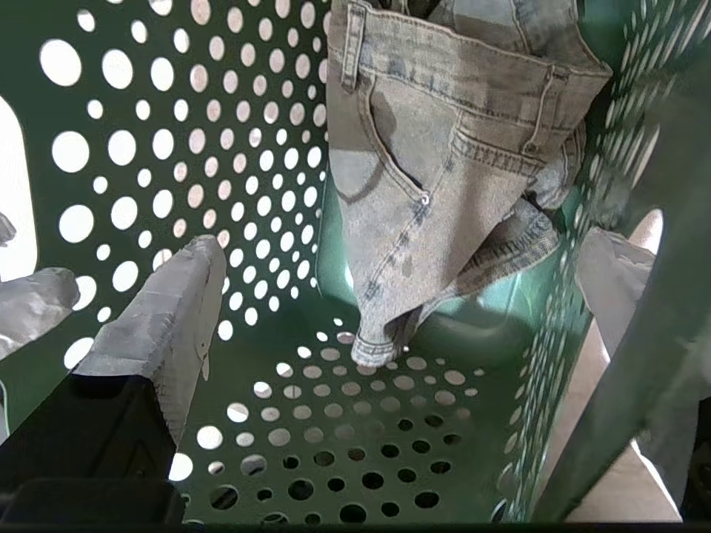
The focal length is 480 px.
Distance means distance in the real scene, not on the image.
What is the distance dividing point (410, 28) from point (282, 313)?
25.7 cm

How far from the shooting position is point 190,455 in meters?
0.30

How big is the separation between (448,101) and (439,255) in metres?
0.10

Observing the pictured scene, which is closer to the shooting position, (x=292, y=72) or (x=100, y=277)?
(x=100, y=277)

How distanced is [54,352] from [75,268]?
0.04 meters

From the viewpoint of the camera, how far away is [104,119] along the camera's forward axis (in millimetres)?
240

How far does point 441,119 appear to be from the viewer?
313 mm

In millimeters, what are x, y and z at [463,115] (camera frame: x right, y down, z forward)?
(67, -94, 297)

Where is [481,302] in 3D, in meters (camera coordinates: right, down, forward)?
(0.118, 0.034, 0.445)

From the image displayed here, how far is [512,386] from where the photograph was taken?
40.3cm

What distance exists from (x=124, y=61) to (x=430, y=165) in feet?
0.64

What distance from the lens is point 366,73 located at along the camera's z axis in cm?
32.2

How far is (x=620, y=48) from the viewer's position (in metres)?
0.32

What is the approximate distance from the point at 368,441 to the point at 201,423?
119mm

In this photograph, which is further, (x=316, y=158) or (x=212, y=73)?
(x=316, y=158)

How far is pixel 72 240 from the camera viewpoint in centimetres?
23.2

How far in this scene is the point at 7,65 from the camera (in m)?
0.21

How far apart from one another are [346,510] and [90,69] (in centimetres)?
28.6

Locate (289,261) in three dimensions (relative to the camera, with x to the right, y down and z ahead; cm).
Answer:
(-5.9, -0.4, 43.4)

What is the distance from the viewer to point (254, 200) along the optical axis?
376 mm

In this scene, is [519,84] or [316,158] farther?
[316,158]
